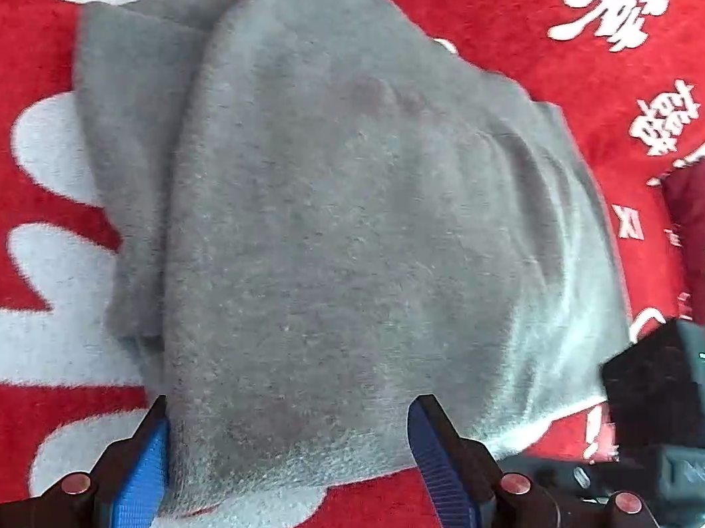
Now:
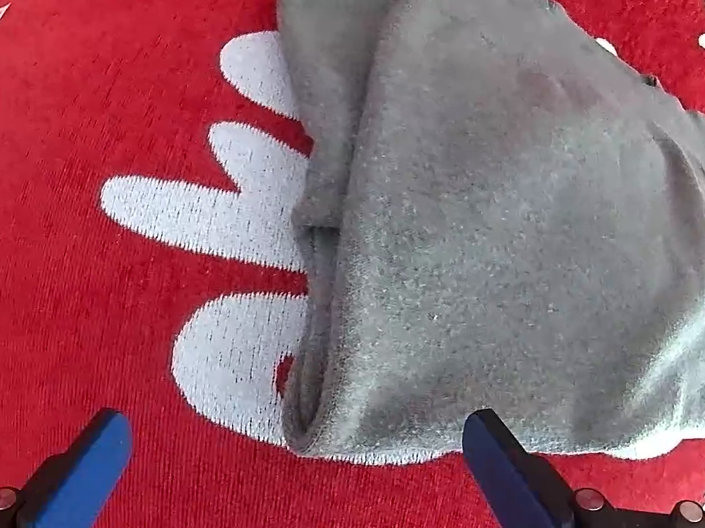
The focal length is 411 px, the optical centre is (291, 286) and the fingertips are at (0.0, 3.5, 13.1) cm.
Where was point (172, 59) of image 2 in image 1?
out of view
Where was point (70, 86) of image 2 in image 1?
out of view
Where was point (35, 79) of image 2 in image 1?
out of view
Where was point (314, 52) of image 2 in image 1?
[115, 120]
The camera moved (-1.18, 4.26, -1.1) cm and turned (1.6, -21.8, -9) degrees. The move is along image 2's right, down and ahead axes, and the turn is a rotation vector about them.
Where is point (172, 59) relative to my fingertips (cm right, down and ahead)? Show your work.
Same point in image 1: out of view, so can't triangulate
Depth by eye ≈ 17.4 cm
Right of the camera ≈ -5.9 cm
Down from the camera ≈ -11.2 cm
From the fingertips = (right, down, depth) - fingertips = (-5.9, -11.2, 17.4) - (0.0, 3.5, 13.1) = (-5.9, -14.7, 4.3) cm
If I closed now, would that point be between the fingertips? no
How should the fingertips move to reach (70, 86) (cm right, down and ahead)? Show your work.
Same point in image 1: out of view, so can't triangulate
Depth by eye ≈ 16.8 cm
Right of the camera ≈ -11.2 cm
Down from the camera ≈ -10.2 cm
From the fingertips = (right, down, depth) - fingertips = (-11.2, -10.2, 16.8) - (0.0, 3.5, 13.1) = (-11.2, -13.7, 3.7) cm
If I closed now, would that point be between the fingertips? no
